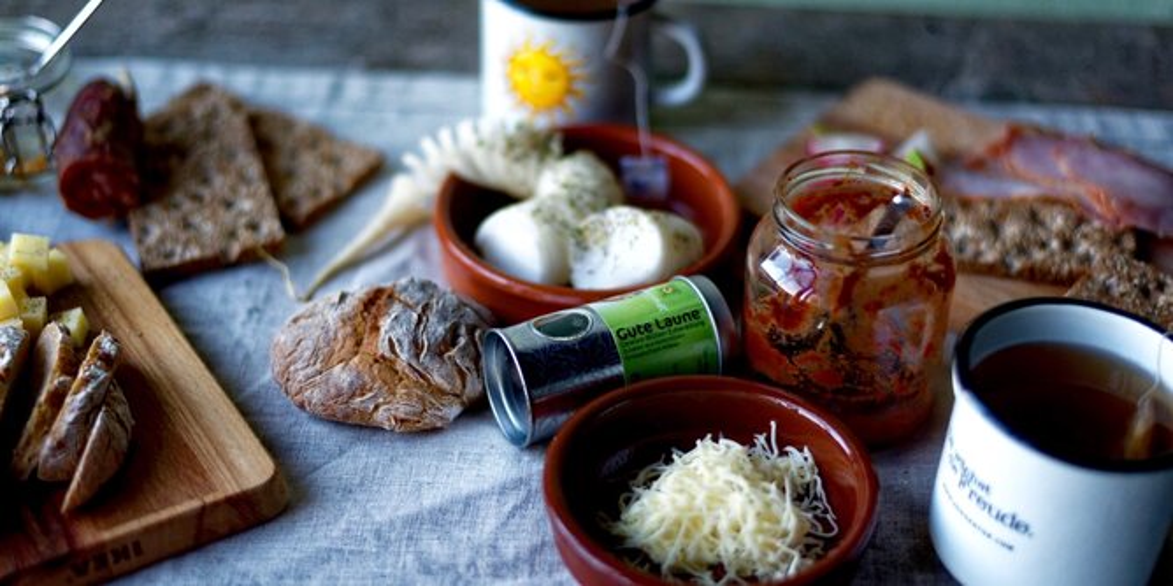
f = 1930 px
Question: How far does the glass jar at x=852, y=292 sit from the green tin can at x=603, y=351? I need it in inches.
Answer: 4.1 in

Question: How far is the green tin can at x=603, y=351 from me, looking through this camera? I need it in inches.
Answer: 30.8 in

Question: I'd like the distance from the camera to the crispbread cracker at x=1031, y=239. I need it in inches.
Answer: 34.9 in

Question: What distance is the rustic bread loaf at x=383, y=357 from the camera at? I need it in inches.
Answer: 31.5 in

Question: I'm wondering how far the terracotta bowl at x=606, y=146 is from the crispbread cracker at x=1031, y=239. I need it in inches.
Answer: 8.1 in

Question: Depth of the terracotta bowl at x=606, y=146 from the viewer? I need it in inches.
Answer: 37.0 in

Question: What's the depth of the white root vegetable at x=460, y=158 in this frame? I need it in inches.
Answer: 35.5 in

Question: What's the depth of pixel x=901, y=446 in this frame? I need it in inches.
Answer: 31.6 in

